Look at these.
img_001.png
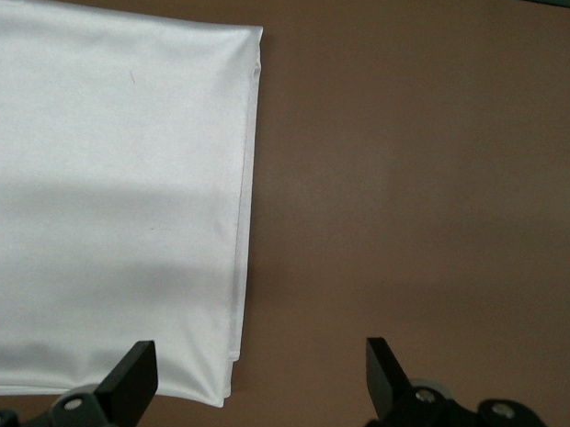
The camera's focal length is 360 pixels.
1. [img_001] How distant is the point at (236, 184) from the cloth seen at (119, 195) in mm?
108 mm
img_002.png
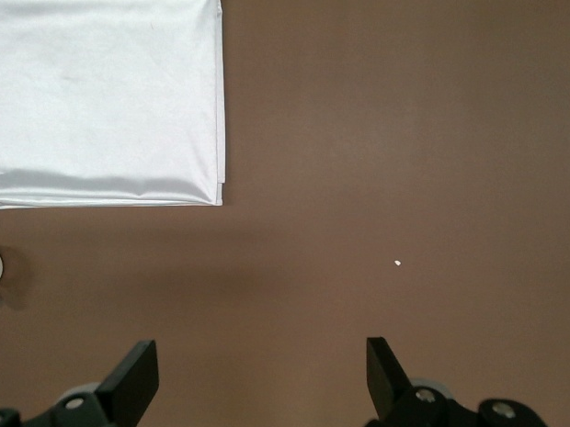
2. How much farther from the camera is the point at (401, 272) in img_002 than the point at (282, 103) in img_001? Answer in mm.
274 mm
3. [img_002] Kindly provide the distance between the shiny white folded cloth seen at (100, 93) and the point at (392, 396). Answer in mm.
644 mm
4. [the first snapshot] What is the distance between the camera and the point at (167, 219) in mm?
331 mm
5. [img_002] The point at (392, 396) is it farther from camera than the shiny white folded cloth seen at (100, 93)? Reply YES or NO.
NO
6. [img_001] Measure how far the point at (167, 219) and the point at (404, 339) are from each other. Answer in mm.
267 mm
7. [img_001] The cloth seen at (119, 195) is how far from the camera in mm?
326 mm
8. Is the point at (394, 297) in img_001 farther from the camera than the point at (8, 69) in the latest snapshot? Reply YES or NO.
NO
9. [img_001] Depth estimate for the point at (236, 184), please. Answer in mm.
336 mm
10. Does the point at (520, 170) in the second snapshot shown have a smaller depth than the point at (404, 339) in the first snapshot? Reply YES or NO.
NO
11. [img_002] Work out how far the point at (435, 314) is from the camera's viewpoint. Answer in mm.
622 mm
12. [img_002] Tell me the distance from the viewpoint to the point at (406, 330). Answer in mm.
625 mm
